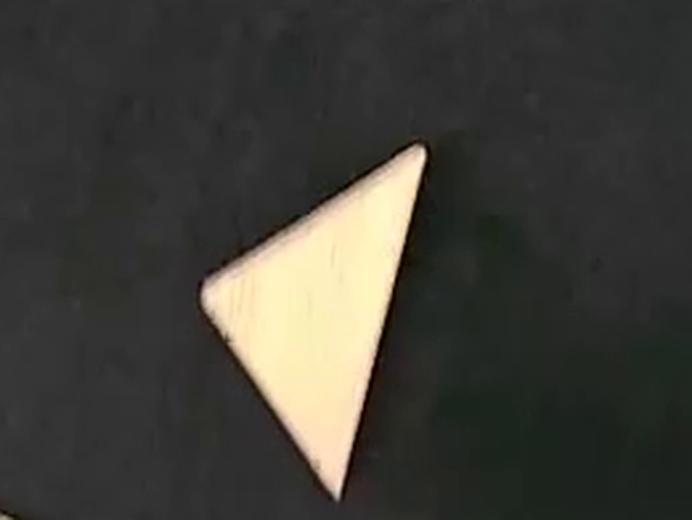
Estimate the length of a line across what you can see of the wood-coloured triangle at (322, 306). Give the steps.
Actual size ≈ 2.4 cm
Endpoints: (211, 278), (386, 323)
Size in pixels = √((386 − 211)² + (323 − 278)²) = 181 px
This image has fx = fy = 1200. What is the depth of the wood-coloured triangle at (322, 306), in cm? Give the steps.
Depth = focal length × actual size / size in pixels = 1200 × 2.4 / 181 = 15.9 cm
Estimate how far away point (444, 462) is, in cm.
17.9
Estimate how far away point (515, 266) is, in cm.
17.1
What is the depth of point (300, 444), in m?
0.178
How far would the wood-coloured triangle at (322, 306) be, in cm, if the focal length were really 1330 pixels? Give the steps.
Depth = focal length × actual size / size in pixels = 1330 × 2.4 / 181 = 17.6 cm
